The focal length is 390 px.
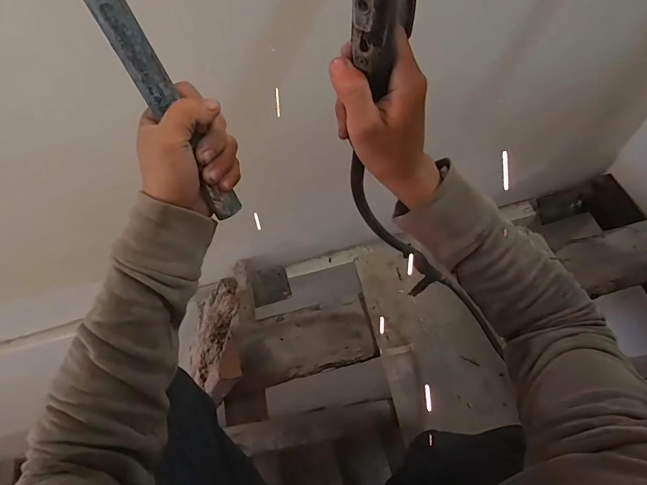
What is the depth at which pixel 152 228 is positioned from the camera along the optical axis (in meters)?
0.329

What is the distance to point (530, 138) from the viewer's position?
0.905m

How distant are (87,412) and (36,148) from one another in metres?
0.623

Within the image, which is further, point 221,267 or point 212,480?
point 221,267

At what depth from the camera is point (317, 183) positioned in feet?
2.887

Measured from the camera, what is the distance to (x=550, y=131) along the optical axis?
0.893 metres

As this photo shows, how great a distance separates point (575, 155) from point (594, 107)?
0.411ft

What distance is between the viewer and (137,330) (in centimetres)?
33.3

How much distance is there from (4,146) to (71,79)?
0.169 meters

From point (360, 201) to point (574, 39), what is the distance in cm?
59.5

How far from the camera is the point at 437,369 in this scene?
733 millimetres

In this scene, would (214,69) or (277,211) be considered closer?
(214,69)

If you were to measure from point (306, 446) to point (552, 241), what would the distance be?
0.778m

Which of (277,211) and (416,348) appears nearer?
(416,348)

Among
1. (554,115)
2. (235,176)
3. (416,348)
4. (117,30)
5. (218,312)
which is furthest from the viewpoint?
(554,115)

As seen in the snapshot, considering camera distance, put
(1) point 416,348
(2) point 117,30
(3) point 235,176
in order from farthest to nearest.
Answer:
(1) point 416,348 → (3) point 235,176 → (2) point 117,30

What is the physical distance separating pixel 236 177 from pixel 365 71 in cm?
14.6

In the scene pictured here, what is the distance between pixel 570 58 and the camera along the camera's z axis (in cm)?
77.1

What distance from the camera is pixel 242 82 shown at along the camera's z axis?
2.562 feet

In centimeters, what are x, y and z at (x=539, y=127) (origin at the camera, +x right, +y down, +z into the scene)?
(49.1, -26.0, 88.8)

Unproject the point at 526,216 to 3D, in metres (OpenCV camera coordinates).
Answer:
(0.533, -0.068, 1.030)

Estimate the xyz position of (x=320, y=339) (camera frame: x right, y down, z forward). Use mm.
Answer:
(-7, 196, 786)

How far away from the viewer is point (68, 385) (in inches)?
12.41
